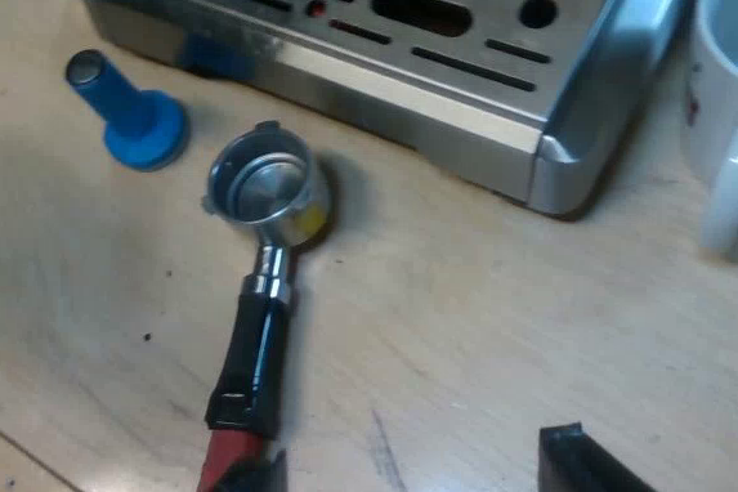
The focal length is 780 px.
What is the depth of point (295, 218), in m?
0.398
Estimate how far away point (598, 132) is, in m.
0.357
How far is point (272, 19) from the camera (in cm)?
41.4
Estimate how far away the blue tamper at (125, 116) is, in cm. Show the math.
Physical size ~ 7.4 cm
Endpoints: (66, 79), (181, 152)
Size in the image = sqrt((181 - 66)**2 + (152 - 79)**2) = 136 px
Distance = focal length * physical size / size in the image = 780 * 7.4 / 136 = 42.4 cm
